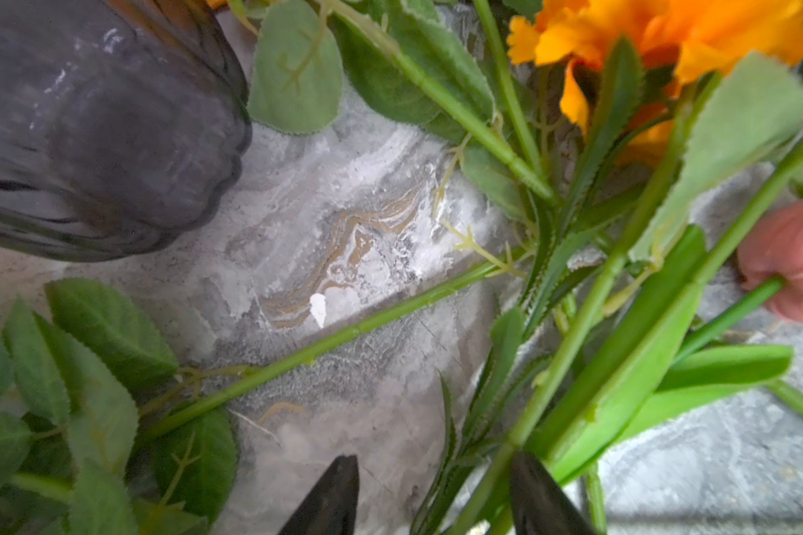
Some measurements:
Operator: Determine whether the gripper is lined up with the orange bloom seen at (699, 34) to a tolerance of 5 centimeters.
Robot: nope
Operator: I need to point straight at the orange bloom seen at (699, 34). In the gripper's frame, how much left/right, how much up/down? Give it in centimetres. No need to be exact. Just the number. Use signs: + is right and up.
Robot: [5, 10]
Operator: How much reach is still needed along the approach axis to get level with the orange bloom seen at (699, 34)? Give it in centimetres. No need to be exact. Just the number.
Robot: 2
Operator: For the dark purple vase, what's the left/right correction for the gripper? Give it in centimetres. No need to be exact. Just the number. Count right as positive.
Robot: -8
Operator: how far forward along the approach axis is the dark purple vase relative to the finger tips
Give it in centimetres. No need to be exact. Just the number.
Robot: 3
